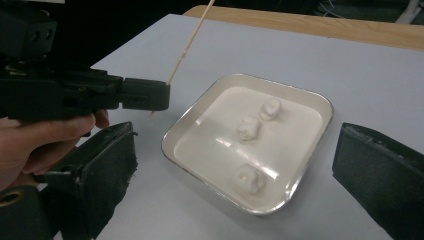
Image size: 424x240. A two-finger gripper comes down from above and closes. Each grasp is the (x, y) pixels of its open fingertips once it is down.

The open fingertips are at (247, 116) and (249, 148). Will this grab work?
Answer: Yes

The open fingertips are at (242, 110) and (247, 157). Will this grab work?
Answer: Yes

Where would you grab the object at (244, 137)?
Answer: [[243, 157], [252, 108]]

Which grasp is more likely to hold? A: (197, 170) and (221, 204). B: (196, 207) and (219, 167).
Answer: B

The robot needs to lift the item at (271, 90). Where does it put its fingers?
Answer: [[292, 153], [326, 168]]

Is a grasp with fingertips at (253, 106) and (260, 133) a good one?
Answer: No

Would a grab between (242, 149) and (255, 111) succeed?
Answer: No

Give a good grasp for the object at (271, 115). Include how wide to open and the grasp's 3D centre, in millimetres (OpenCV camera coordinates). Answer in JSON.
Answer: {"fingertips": [[251, 117], [290, 114]], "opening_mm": 43, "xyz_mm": [68, -4, 250]}

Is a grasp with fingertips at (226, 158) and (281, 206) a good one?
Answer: No

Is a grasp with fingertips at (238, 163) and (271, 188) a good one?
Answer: Yes

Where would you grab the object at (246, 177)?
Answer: [[235, 167], [262, 200]]

